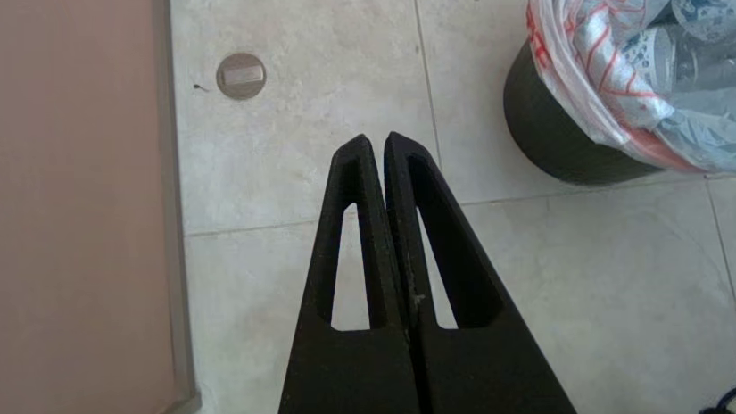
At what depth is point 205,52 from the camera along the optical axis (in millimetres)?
687

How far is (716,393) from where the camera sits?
2.190 feet

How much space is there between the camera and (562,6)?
1.354 ft

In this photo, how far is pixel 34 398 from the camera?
0.35m

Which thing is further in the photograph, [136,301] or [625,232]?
[625,232]

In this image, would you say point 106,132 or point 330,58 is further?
point 330,58

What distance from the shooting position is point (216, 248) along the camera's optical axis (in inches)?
25.25

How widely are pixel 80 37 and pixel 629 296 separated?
0.62 meters

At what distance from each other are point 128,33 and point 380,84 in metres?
0.29

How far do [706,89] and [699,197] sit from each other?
0.26 metres

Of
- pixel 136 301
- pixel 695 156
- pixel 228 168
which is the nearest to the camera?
pixel 695 156

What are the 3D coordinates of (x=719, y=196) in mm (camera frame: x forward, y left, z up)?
(697, -402, 13)

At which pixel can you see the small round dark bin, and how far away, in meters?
(554, 136), 0.580 meters

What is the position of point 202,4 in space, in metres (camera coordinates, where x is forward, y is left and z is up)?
(0.699, 0.210, 0.253)

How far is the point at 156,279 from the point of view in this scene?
1.768ft

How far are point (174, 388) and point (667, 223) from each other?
22.34 inches

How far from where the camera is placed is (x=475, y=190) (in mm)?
674

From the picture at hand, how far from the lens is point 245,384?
24.25 inches
